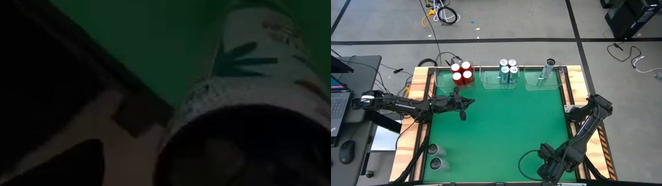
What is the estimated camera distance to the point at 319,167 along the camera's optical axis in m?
0.10

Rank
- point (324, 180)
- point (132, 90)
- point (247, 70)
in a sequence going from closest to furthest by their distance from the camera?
point (324, 180) → point (247, 70) → point (132, 90)

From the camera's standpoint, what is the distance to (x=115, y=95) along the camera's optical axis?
29.2 centimetres

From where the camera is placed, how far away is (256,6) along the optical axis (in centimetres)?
19.8

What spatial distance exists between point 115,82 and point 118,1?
6.1cm

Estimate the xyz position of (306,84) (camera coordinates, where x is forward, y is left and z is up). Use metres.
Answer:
(0.118, -0.043, 0.003)

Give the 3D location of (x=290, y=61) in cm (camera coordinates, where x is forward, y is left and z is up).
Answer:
(13.1, -4.3, 1.1)

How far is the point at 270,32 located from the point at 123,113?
16.4cm

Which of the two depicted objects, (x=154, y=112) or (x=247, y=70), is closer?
(x=247, y=70)

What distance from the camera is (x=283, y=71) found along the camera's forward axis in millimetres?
122

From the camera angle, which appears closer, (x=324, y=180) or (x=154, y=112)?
(x=324, y=180)

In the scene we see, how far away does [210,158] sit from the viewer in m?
0.11

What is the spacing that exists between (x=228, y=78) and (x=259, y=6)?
0.300 ft

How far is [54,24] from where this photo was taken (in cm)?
27.6

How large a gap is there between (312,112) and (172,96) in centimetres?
17.5

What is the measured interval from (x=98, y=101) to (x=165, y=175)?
7.63 inches

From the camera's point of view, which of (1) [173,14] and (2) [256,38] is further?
(1) [173,14]

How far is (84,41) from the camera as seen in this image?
10.87 inches

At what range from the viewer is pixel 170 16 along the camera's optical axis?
249 mm

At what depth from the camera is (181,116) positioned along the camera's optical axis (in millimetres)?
116

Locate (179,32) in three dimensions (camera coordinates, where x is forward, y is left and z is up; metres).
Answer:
(0.253, -0.009, 0.039)

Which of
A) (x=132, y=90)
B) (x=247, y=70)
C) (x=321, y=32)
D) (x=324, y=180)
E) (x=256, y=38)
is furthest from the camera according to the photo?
(x=132, y=90)
